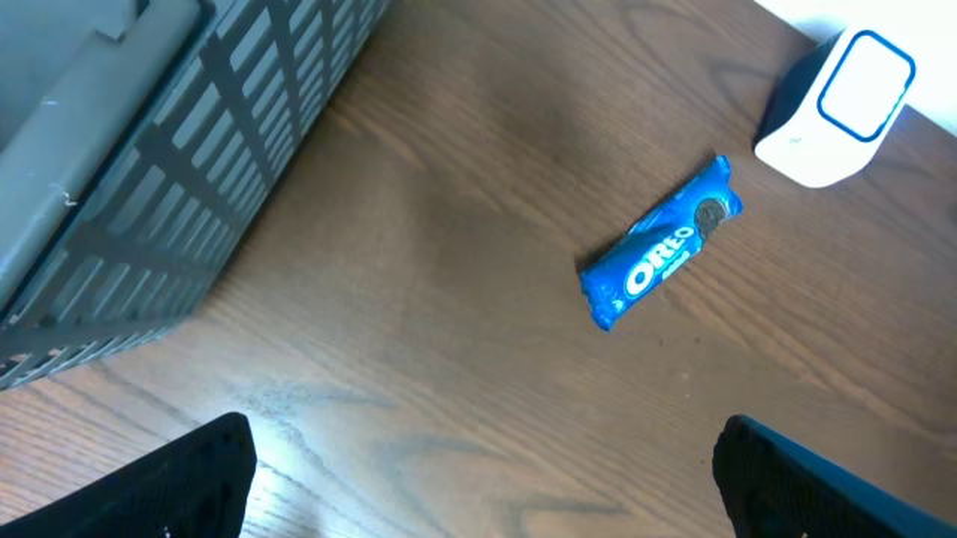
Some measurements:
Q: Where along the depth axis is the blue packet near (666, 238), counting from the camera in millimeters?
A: 413
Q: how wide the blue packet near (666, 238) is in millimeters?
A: 54
